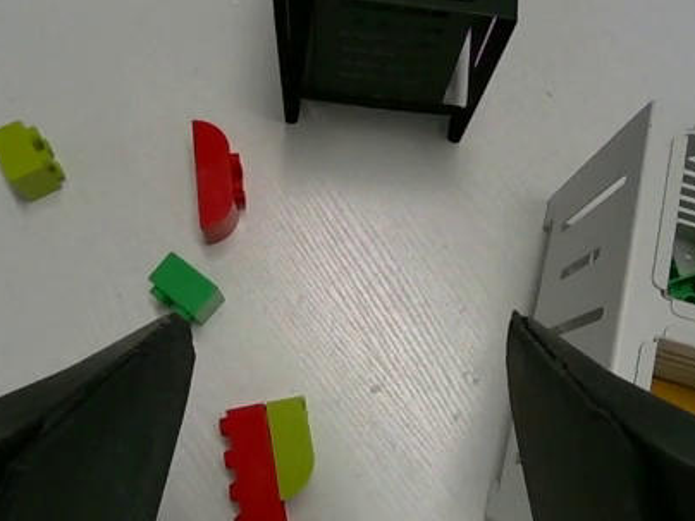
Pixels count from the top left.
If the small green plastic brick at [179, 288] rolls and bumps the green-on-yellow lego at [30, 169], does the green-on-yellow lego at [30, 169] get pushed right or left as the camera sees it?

Left.

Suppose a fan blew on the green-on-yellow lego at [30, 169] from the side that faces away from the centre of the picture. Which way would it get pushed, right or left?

Right.

